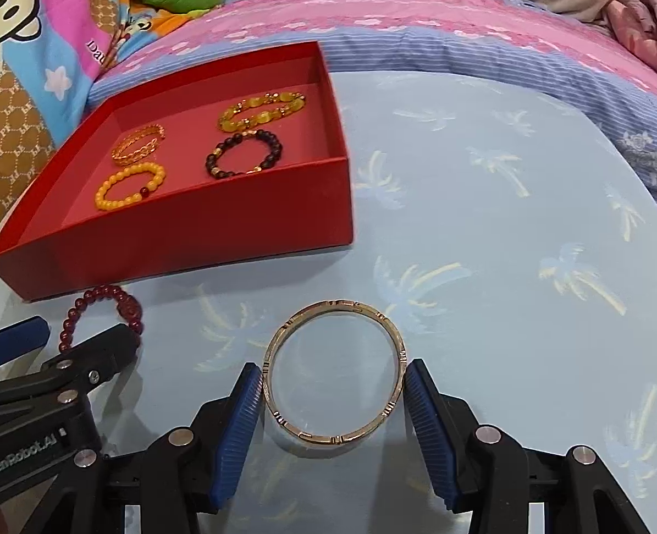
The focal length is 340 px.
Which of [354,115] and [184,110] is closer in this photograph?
[354,115]

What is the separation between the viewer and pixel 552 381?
0.11 m

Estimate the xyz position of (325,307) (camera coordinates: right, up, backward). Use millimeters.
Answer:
(-1, -18, -148)

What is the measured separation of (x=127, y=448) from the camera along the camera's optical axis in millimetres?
115

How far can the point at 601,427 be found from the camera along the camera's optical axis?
96 millimetres

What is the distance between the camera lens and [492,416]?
11.1 centimetres

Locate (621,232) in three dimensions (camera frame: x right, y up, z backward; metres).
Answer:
(0.188, 0.026, -0.158)

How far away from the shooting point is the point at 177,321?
0.504ft

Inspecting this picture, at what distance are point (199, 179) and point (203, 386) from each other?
153 millimetres

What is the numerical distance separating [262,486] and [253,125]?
25.9cm

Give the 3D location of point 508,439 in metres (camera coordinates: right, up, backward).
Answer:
(0.045, -0.043, -0.068)

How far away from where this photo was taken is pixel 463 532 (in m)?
0.09

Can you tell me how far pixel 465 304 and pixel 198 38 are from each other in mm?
569

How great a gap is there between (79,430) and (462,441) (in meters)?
0.11

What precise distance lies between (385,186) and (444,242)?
5.4cm

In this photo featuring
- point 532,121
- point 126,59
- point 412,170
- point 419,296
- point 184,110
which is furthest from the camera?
point 126,59

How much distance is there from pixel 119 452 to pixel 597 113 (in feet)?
1.83

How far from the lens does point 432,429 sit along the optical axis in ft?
0.28

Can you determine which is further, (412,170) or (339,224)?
(412,170)

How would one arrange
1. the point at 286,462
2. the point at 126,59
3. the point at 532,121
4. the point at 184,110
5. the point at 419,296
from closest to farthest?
the point at 286,462
the point at 419,296
the point at 532,121
the point at 184,110
the point at 126,59

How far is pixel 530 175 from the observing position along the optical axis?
7.68 inches

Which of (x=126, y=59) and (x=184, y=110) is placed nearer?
(x=184, y=110)

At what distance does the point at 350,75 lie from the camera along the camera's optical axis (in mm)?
324
